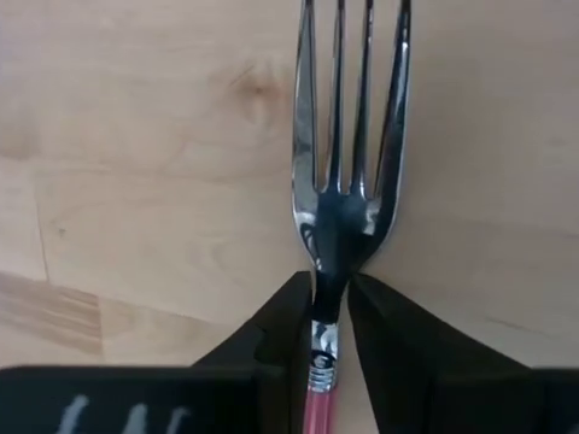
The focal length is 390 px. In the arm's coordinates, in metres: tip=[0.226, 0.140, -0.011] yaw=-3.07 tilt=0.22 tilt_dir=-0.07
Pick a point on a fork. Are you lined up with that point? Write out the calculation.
Fork: at (343, 227)
Spot straight below the gripper: (331, 285)
Gap right in the image ≈ 0.002 m
Gap up in the image ≈ 0.020 m
Image right, in the arm's axes = (cos(yaw), sin(yaw)) = (cos(-3.07), sin(-3.07)) = (-0.997, -0.072)
Image up, in the arm's axes = (-sin(yaw), cos(yaw)) = (0.072, -0.997)
Move = gap right × image right + gap up × image up = 0.002 × (-0.997, -0.072) + 0.020 × (0.072, -0.997) = (-0.001, -0.020) m
Target = tip + move = (0.226, 0.140) + (-0.001, -0.020) = (0.225, 0.120) m
Length of the move = √((-0.001)² + (-0.020)²) = 0.02002 m
Lined up (within 0.02 m)? 0.02002 ≥ 0.02, so no
